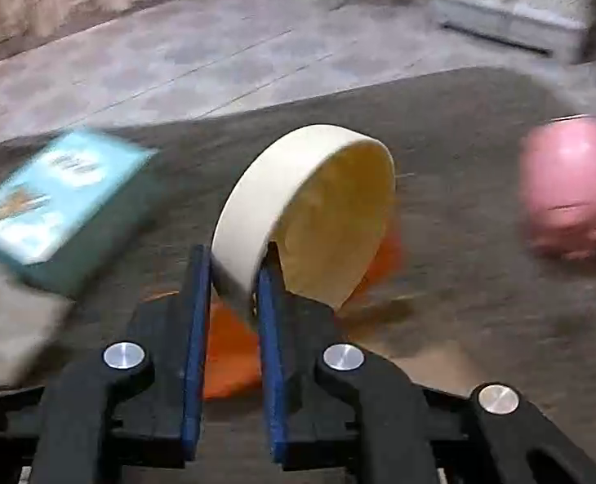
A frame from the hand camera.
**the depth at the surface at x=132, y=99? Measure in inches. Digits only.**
62.6

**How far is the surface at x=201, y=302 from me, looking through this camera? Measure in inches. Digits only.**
4.0

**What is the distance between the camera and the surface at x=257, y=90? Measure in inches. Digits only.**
63.8

